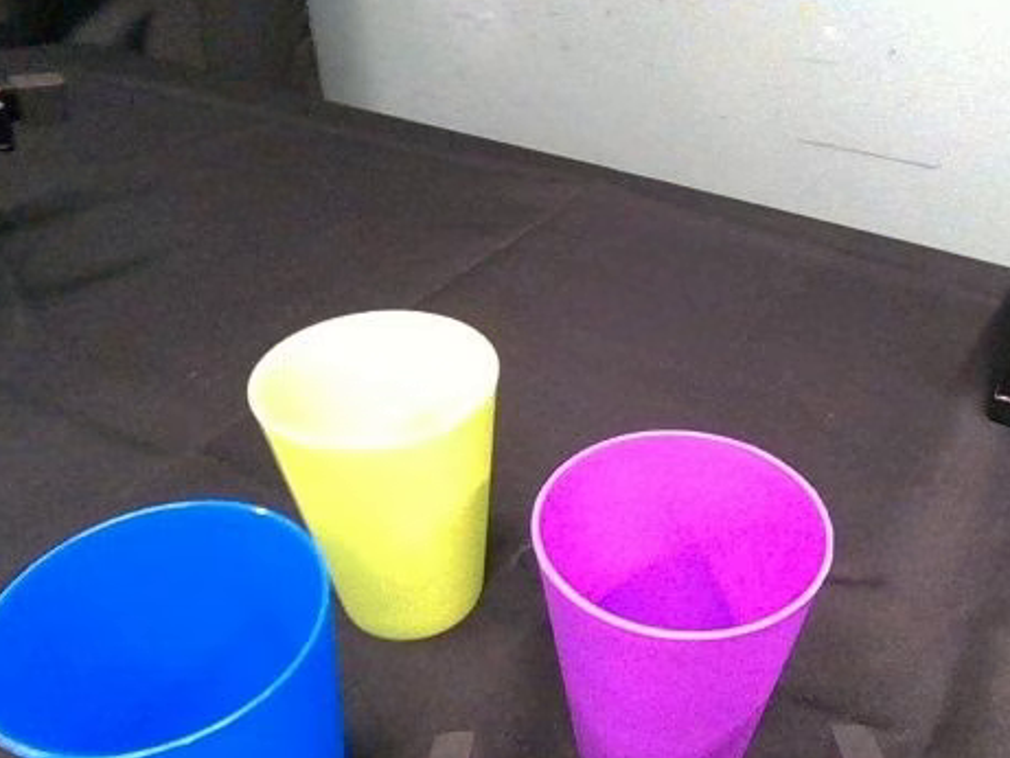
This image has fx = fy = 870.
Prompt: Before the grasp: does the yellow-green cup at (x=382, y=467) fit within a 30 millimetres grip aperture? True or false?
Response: False.

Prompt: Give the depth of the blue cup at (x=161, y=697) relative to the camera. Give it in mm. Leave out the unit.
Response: 207

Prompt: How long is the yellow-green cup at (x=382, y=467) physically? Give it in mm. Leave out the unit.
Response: 96

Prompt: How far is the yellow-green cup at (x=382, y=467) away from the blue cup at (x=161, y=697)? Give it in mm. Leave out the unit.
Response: 78

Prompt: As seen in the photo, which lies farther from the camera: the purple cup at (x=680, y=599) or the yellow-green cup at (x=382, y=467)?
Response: purple cup

